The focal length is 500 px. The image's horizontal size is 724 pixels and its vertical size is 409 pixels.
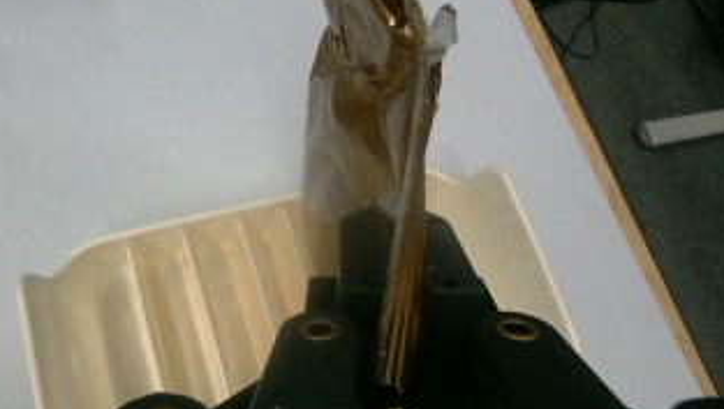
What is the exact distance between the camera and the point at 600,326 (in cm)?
37.3

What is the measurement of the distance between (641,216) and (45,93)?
1359 mm

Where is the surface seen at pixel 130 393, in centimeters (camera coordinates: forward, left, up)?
(25.7, 12.3, -10.1)

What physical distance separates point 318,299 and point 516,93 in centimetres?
37.9

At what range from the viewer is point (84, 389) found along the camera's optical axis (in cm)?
23.5

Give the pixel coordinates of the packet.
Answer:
(371, 125)

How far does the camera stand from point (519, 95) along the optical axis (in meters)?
0.427

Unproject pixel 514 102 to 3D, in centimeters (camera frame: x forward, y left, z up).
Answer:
(42.3, -12.5, 8.3)

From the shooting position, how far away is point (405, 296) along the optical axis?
79 millimetres

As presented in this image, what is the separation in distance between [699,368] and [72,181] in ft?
1.553

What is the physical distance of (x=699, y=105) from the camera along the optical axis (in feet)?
4.992

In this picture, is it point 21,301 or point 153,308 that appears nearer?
point 21,301

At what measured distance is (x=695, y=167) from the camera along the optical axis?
142.5cm

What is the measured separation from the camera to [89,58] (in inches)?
12.71

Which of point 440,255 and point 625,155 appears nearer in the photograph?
point 440,255

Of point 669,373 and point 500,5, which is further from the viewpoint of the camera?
point 500,5

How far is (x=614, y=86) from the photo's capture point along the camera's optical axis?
144.4 centimetres

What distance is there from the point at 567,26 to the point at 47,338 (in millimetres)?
1559
